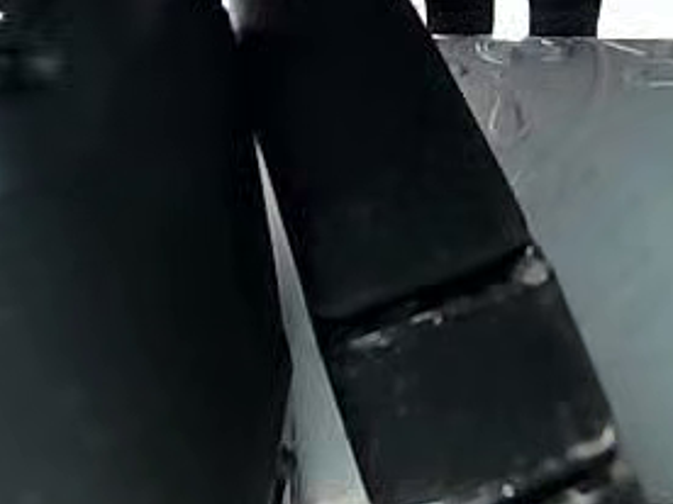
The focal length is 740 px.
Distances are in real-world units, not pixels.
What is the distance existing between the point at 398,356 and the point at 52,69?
0.034 metres

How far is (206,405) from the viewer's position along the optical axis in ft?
0.211

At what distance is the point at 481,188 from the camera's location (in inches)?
2.50

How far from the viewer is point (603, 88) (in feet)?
0.286

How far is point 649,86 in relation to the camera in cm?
8.7

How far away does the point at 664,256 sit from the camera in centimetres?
8.3

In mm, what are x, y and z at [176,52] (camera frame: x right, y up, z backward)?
(-12, 15, -56)

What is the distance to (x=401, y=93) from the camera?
0.215 ft

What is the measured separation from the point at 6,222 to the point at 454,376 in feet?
0.114

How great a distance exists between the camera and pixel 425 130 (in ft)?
0.212

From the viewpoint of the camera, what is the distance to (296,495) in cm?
8.0

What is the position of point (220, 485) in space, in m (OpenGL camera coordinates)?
(-0.010, -0.019, -0.067)

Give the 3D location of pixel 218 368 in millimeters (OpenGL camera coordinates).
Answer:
(-10, -9, -65)

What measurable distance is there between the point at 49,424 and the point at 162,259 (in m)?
0.014

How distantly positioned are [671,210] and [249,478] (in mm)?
54

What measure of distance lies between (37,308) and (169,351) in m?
0.011

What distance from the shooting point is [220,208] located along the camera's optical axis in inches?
2.47
